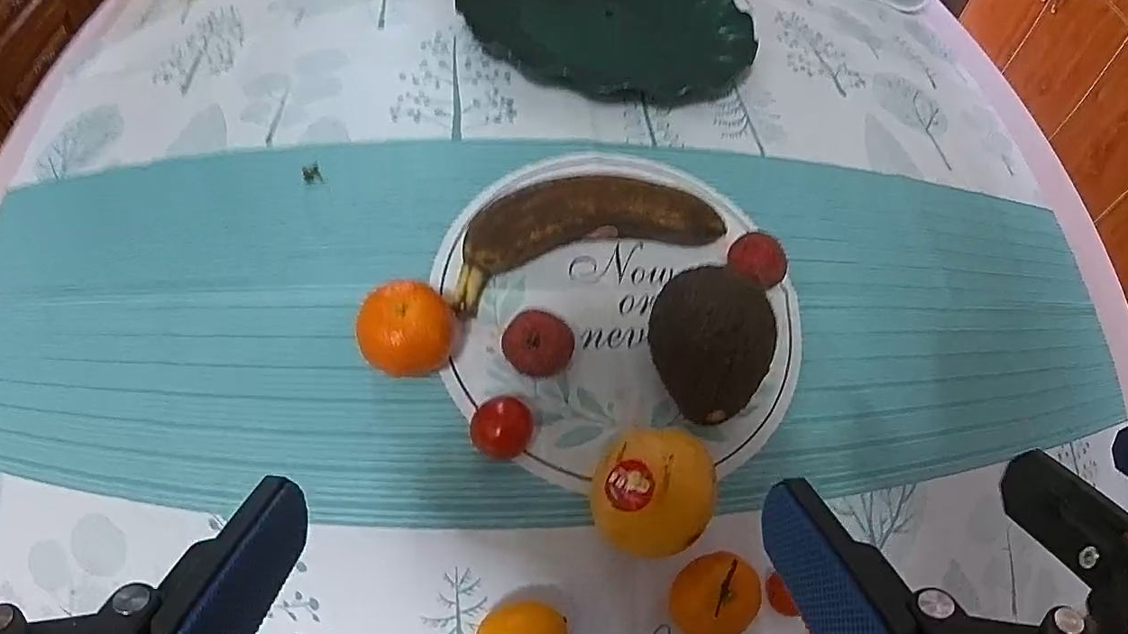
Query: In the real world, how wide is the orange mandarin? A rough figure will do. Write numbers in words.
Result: Forty-six millimetres.
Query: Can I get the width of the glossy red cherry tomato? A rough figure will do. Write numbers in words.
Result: Twenty-six millimetres.
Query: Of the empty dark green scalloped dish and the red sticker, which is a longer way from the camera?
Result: The empty dark green scalloped dish.
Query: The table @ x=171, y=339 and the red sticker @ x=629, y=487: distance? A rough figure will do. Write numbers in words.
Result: Two hundred forty-nine millimetres.
